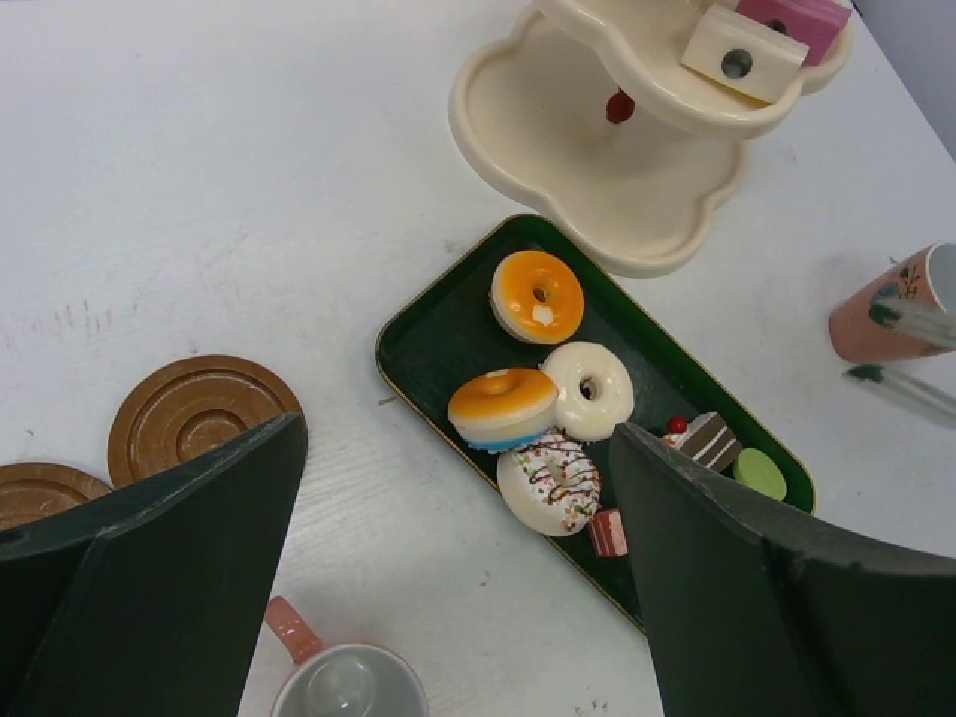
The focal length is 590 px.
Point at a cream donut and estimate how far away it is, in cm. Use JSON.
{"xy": [595, 392], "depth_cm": 40.3}
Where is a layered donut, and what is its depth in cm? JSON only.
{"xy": [502, 410], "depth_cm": 34.4}
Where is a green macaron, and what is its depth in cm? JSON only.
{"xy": [755, 469], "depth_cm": 43.2}
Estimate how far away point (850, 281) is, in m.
0.550
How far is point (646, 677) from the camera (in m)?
0.379
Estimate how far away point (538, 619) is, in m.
0.371
